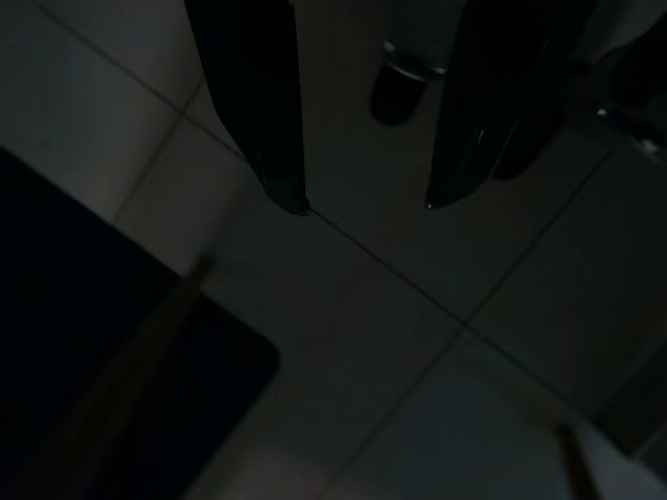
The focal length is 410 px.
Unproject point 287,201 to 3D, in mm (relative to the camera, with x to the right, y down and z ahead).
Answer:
(-11, -13, 99)

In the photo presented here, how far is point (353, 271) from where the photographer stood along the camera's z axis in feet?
2.329

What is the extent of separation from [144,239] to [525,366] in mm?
710

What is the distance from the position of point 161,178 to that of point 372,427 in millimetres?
589

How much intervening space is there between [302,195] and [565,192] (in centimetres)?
68.0

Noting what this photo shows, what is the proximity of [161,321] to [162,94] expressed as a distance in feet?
1.361

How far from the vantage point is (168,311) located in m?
0.543

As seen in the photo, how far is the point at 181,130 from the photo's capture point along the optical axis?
2.340ft

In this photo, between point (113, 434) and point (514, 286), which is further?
point (514, 286)

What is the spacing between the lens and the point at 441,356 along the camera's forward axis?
28.29 inches

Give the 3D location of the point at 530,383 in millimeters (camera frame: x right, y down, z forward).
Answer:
(346, 223, 710)

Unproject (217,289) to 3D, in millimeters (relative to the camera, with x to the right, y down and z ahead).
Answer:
(-204, 60, 738)

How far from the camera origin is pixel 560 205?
65.8 centimetres

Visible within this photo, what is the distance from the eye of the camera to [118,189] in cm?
74.3

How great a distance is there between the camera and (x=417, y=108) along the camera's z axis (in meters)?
0.649

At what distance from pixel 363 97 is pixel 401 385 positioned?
1.629 feet

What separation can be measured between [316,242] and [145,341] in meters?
0.324

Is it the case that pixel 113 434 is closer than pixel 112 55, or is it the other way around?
pixel 113 434

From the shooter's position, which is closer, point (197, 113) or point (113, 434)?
point (113, 434)

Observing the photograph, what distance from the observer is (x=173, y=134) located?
716mm

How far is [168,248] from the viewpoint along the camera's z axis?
2.435ft
